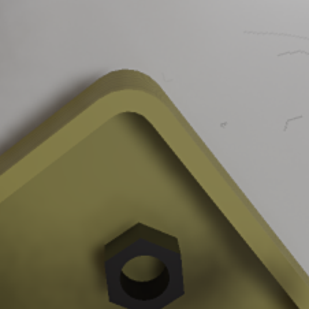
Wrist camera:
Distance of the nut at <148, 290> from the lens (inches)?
About 7.1 inches.
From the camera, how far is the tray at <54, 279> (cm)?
I'd say 18.3 centimetres.
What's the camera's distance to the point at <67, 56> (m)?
About 0.169 metres.
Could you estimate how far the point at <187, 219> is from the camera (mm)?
The camera is 181 millimetres from the point at <187, 219>.
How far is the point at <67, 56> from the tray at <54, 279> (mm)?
It's about 60 millimetres.
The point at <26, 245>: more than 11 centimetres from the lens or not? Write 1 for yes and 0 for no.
1
